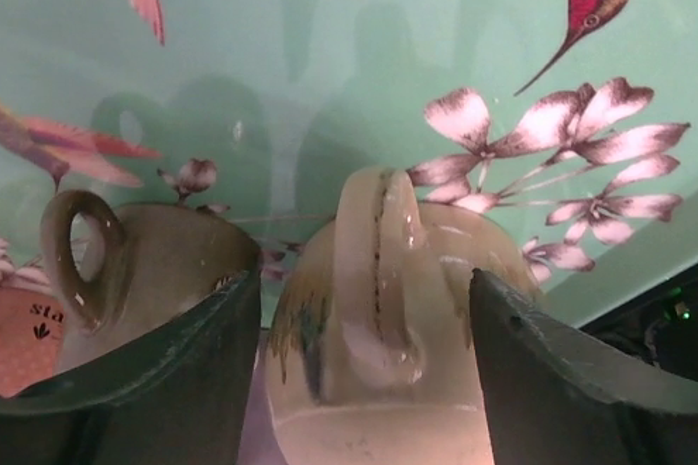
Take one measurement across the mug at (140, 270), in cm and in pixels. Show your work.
Physical span ≈ 7.3 cm
Edges: (53, 282), (258, 256)
Span in the image = √((258 - 53)² + (282 - 256)²) = 207 px
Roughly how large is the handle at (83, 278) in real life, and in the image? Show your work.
Physical span ≈ 4.4 cm
Edges: (83, 190), (83, 329)
Span in the image = 329 - 190 = 139 px
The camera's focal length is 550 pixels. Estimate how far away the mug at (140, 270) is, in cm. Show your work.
Distance = focal length · physical span / span in the image = 550 · 7.3 / 207 = 19.4 cm
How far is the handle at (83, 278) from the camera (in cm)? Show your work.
Distance = focal length · physical span / span in the image = 550 · 4.4 / 139 = 17.4 cm
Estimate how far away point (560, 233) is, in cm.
20.2
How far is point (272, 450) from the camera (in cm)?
25.4
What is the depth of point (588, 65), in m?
0.14
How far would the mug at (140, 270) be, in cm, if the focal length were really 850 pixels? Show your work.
Distance = focal length · physical span / span in the image = 850 · 7.3 / 207 = 30.0 cm
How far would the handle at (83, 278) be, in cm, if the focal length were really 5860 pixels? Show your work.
Distance = focal length · physical span / span in the image = 5860 · 4.4 / 139 = 185.5 cm
